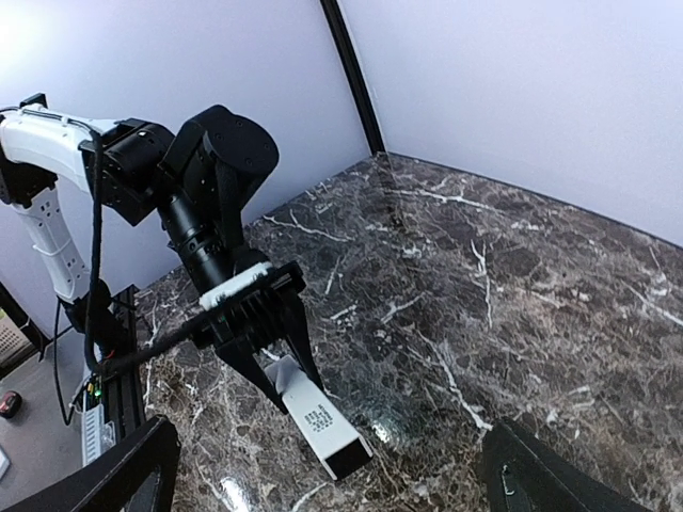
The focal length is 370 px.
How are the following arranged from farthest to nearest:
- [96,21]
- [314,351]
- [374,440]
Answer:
[96,21] → [314,351] → [374,440]

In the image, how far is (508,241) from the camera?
488 mm

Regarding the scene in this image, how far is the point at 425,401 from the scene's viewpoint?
34.2 cm

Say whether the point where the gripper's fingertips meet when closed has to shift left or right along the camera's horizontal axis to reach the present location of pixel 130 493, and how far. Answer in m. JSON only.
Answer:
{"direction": "left", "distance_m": 0.049}

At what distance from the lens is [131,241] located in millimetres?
751

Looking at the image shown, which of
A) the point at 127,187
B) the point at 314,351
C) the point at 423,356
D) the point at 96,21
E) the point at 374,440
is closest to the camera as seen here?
the point at 127,187

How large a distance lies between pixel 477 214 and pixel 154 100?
2.210 feet

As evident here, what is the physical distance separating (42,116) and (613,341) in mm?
653

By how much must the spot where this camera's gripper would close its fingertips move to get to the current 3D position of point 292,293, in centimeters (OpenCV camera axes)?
(-3.0, -2.4, 18.1)

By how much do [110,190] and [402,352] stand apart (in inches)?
13.40

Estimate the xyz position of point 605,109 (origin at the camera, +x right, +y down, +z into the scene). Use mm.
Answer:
(387, -208, 387)

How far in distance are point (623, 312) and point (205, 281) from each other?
0.436 meters

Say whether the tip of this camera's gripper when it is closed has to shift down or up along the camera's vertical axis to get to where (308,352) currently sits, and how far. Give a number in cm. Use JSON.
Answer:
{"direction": "down", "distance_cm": 2.1}

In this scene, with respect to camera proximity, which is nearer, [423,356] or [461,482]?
[461,482]

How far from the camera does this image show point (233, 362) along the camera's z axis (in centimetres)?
25.3

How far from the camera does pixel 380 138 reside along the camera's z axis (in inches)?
37.33

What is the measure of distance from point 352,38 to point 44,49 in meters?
0.710

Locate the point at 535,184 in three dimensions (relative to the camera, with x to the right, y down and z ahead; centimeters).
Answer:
(36.3, -13.0, 57.5)

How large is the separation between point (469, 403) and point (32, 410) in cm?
76.0

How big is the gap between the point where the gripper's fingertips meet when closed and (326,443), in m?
0.124

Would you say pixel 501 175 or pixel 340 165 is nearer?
pixel 501 175

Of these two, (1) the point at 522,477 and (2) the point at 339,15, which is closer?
(1) the point at 522,477

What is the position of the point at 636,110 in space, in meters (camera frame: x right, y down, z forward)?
(0.408, -0.196, 0.343)

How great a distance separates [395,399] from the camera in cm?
35.6

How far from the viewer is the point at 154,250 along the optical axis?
78.2 cm

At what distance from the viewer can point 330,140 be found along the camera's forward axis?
0.908 m

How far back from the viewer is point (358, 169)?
0.872 metres
